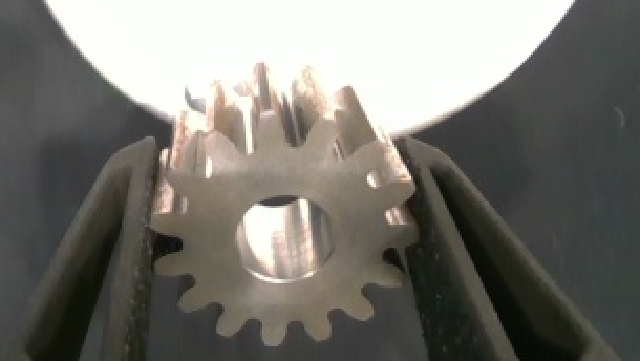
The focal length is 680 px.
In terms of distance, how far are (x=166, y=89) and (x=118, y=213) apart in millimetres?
71

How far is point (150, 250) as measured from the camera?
0.322ft

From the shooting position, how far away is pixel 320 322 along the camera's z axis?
11.4cm

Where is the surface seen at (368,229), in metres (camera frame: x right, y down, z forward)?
(0.007, 0.008, 0.107)

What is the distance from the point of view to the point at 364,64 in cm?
16.4

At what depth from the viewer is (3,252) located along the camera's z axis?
180 millimetres

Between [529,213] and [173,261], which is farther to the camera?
[529,213]

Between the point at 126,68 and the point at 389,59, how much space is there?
6.2 cm

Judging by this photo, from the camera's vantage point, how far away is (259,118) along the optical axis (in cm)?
10.1

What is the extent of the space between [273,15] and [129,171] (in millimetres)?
68

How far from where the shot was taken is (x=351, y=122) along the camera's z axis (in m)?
0.105

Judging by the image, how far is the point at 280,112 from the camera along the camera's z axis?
0.104 meters

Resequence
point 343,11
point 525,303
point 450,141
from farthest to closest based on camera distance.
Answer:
point 450,141 > point 343,11 > point 525,303

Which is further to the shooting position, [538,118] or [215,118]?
[538,118]

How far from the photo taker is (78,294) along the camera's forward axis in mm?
83

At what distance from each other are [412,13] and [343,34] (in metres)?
0.016

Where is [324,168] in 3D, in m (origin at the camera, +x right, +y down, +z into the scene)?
(0.000, -0.002, 0.101)

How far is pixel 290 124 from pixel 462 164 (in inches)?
3.44

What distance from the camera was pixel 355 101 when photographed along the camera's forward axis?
10.5 cm

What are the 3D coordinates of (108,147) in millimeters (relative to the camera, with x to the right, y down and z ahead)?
(-56, -9, 173)

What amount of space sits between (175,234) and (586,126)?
120 mm

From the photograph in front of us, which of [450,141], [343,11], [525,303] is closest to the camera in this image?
[525,303]

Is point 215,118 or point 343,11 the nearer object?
point 215,118
